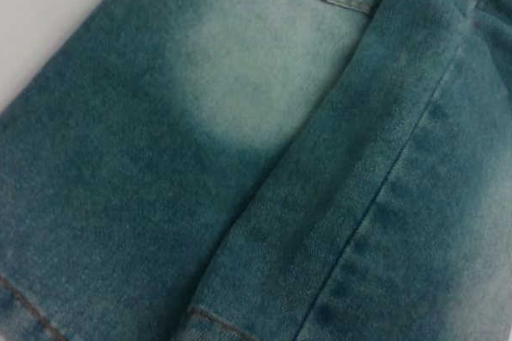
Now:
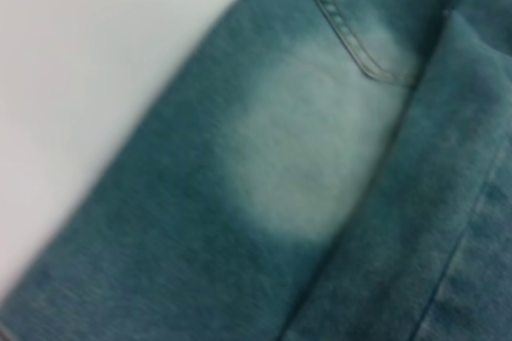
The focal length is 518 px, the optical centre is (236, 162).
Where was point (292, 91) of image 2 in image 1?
[247, 4]
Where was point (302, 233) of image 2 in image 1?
[248, 140]
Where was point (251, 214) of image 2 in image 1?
[199, 118]
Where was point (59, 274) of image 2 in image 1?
out of view
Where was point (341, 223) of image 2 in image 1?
[287, 134]
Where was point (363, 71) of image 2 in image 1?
out of view
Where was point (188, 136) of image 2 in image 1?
[138, 37]
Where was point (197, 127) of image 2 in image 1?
[147, 29]
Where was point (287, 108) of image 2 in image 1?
[241, 20]
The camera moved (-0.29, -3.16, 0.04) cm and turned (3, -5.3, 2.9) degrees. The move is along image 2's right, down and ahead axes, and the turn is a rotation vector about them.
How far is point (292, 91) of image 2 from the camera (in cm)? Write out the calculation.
Match in image 1: (247, 4)
Lens distortion: small
With the camera's turn undone = (247, 4) rotated by (-3, 5.3, -2.9) degrees = (287, 31)
Shift in y = 31 - 91 = -60 px
Pixels from centre = 31 - 162 = -131 px
Depth = (focal length × move down - pixels from centre × move ahead) / shift = (518 × (-3.16) - (-131) × 0.04) / (-60) = (-1636.88 - (-5.24)) / (-60) = -1631.64 / (-60) = 27.2 cm
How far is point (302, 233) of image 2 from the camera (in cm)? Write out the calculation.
Match in image 1: (248, 140)
Lens distortion: small
With the camera's turn undone = (248, 140) rotated by (-3, 5.3, -2.9) degrees = (296, 165)
Shift in y = 165 - 233 = -68 px
Pixels from centre = 165 - 162 = 3 px
Depth = (focal length × move down - pixels from centre × move ahead) / shift = (518 × (-3.16) - 3 × 0.04) / (-68) = (-1636.88 - 0.12) / (-68) = -1637 / (-68) = 24.1 cm
